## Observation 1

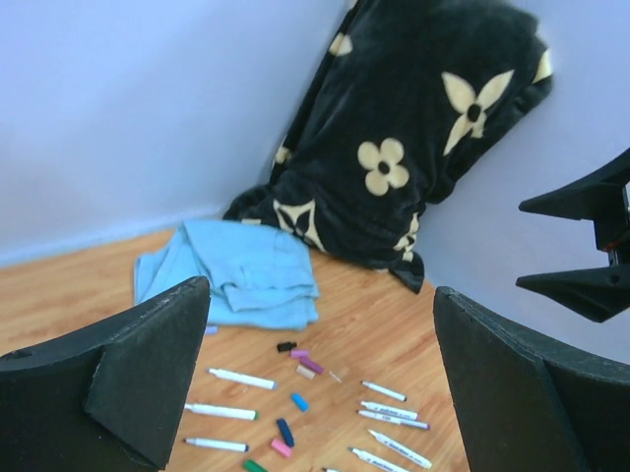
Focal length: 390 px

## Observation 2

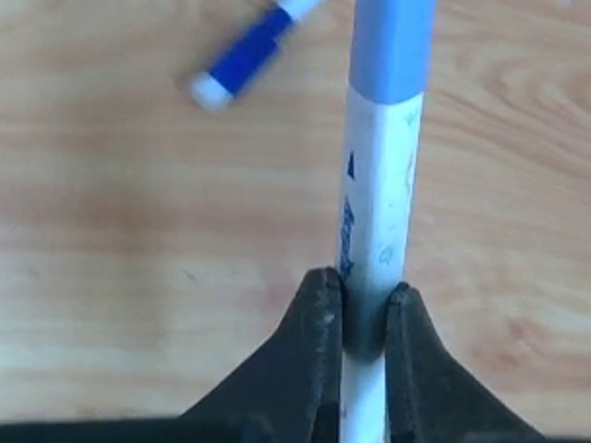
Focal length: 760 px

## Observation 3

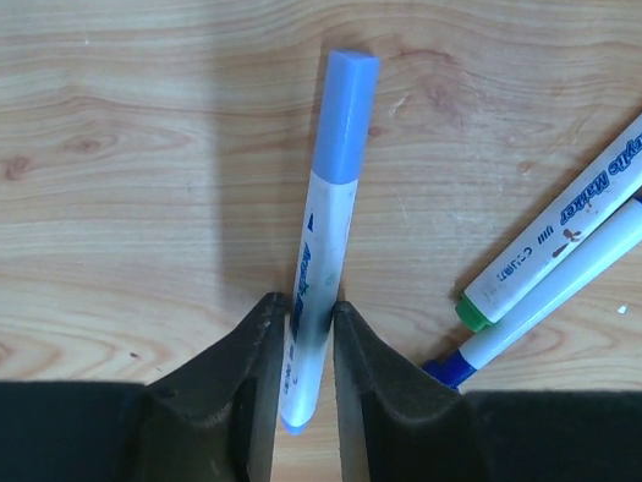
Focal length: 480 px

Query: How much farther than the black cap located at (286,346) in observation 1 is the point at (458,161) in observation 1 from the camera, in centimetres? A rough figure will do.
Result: 10cm
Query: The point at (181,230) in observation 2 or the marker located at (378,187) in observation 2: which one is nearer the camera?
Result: the marker located at (378,187) in observation 2
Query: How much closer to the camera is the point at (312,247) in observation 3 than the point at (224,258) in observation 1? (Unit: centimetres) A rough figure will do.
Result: 57cm
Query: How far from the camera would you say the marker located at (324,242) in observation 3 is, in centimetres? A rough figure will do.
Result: 13cm
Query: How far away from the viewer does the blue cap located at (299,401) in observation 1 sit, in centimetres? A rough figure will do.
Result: 59cm
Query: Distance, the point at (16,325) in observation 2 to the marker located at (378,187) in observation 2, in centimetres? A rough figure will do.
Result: 15cm
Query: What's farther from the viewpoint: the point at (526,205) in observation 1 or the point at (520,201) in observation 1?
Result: the point at (520,201) in observation 1
